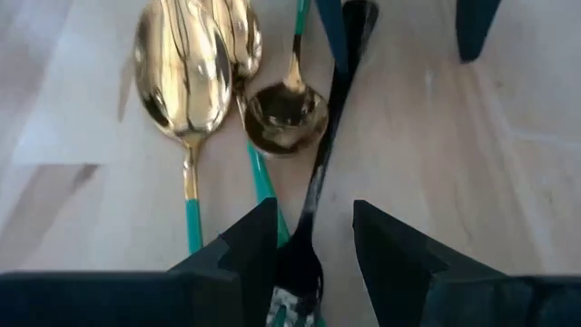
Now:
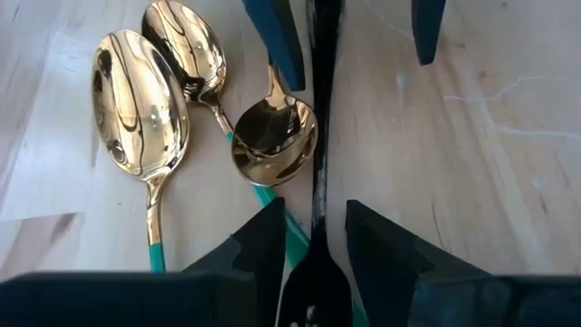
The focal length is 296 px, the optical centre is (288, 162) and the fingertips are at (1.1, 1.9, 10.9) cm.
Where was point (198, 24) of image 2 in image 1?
[243, 0]
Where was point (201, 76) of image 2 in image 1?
[237, 60]
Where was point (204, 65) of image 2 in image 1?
[242, 48]
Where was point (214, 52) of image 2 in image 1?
[254, 31]
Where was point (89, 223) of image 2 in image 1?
[113, 176]
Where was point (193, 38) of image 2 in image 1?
[236, 16]
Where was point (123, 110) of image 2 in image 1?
[169, 59]
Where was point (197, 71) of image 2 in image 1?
[234, 54]
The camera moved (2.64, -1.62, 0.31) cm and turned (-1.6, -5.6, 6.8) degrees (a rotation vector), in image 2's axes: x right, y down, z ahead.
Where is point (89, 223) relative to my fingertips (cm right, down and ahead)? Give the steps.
Match in image 1: (113, 176)
Lens distortion: small
With the camera's turn undone = (113, 176) rotated by (1.6, 5.6, -6.8) degrees = (152, 185)
Parallax in x = 152 − 89 = 63 px
Pixels from centre = 152 − 288 = -136 px
Depth = (focal length × move right − pixels from centre × move ahead) / parallax = (296 × 2.64 − (-136) × 0.31) / 63 = (781.44 − (-42.16)) / 63 = 823.6 / 63 = 13.1 cm
Right of the camera = (x − centre x) × depth / focal length = (89 − 288) × 13.1 / 296 = -8.8 cm
Down from the camera = (y − centre y) × depth / focal length = (223 − 162) × 13.1 / 296 = 2.7 cm
From the fingertips = (right, down, depth) − fingertips = (-8.8, 2.7, 13.1) − (1.1, 1.9, 10.9) = (-9.9, 0.8, 2.2) cm
Between the fingers? no
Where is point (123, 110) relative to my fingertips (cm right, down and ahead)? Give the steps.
Match in image 1: (169, 59)
Lens distortion: small
With the camera's turn undone = (169, 59) rotated by (1.6, 5.6, -6.8) degrees = (189, 66)
Parallax in x = 189 − 123 = 66 px
Pixels from centre = 189 − 288 = -99 px
Depth = (focal length × move right − pixels from centre × move ahead) / parallax = (296 × 2.64 − (-99) × 0.31) / 66 = (781.44 − (-30.69)) / 66 = 812.13 / 66 = 12.3 cm
Right of the camera = (x − centre x) × depth / focal length = (123 − 288) × 12.3 / 296 = -6.9 cm
Down from the camera = (y − centre y) × depth / focal length = (110 − 162) × 12.3 / 296 = -2.2 cm
From the fingertips = (right, down, depth) − fingertips = (-6.9, -2.2, 12.3) − (1.1, 1.9, 10.9) = (-8.0, -4.1, 1.4) cm
Between the fingers? no
